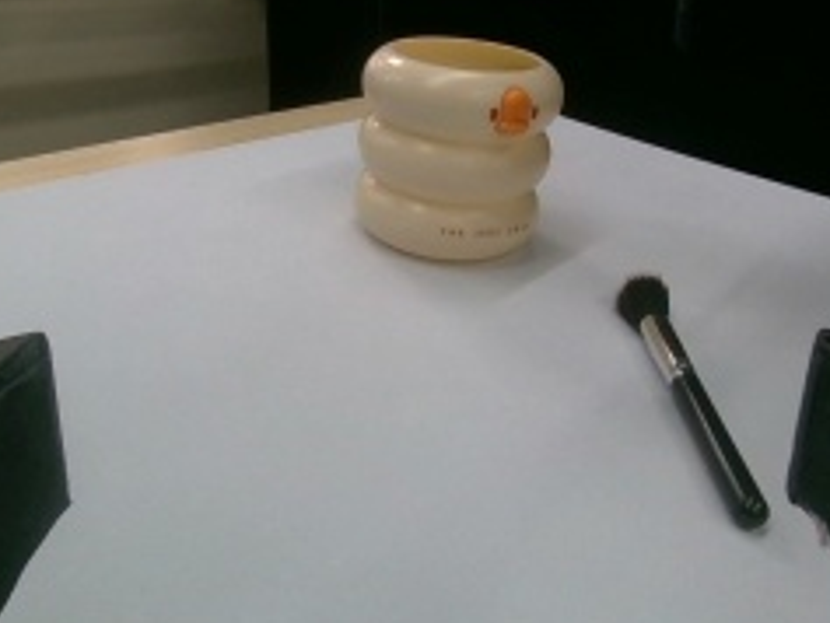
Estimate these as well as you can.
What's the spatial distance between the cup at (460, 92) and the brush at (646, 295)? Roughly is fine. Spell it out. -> thirteen centimetres
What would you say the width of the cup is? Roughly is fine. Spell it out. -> ten centimetres
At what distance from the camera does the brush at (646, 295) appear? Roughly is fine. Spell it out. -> thirty-five centimetres
